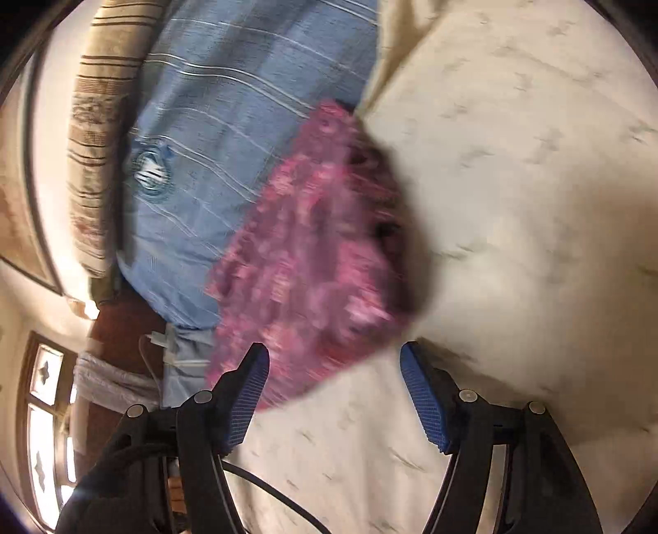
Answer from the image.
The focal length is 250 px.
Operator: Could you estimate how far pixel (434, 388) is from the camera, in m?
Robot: 0.074
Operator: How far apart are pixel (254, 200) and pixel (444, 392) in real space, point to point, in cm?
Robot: 41.0
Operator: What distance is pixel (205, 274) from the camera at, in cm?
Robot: 48.4
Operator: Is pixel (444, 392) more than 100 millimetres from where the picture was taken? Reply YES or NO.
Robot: NO
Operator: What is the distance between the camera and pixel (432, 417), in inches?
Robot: 2.7
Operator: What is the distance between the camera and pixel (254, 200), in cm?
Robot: 40.6
